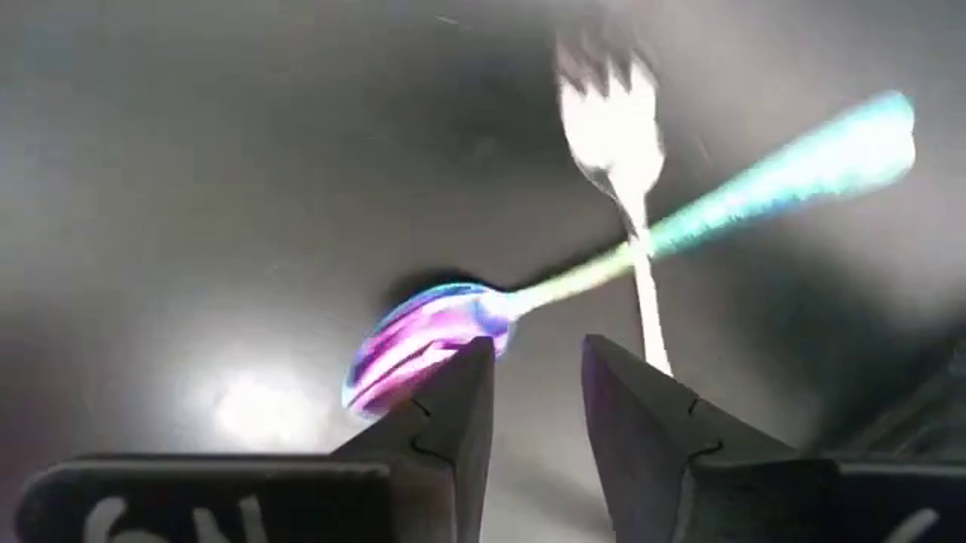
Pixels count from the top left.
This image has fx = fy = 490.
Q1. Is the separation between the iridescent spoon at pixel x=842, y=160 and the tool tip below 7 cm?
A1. No.

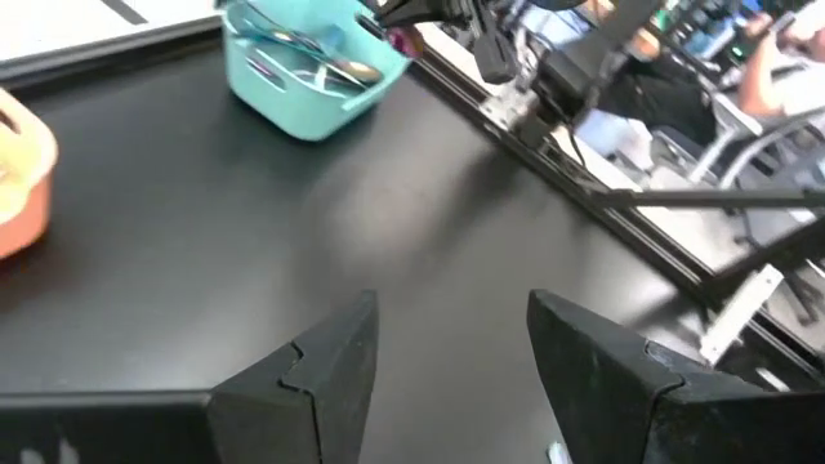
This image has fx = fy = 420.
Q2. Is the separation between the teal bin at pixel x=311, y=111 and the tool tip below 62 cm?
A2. Yes.

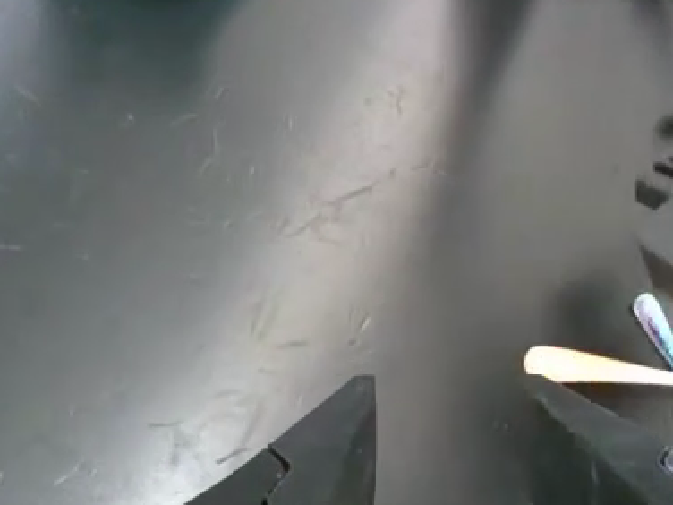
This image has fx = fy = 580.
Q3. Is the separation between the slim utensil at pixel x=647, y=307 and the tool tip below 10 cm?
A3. No.

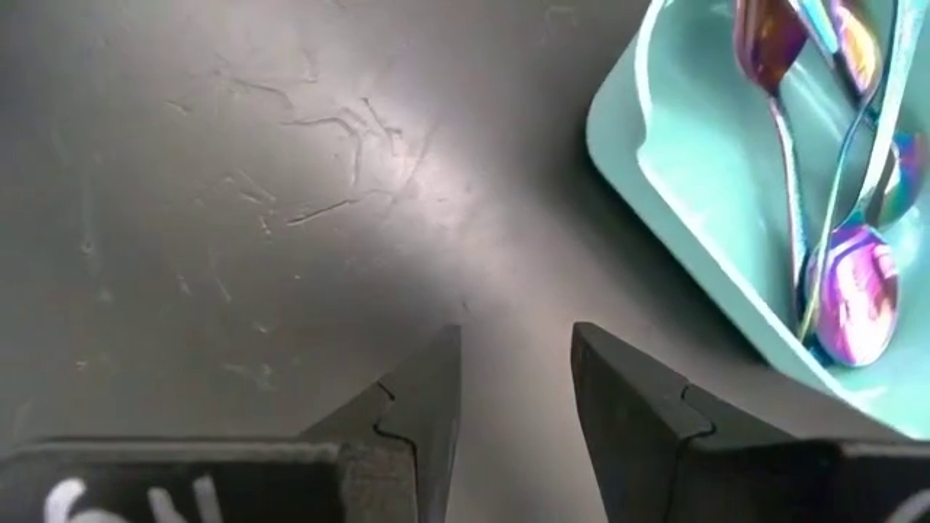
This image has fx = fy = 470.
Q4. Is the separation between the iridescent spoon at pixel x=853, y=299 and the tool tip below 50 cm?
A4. Yes.

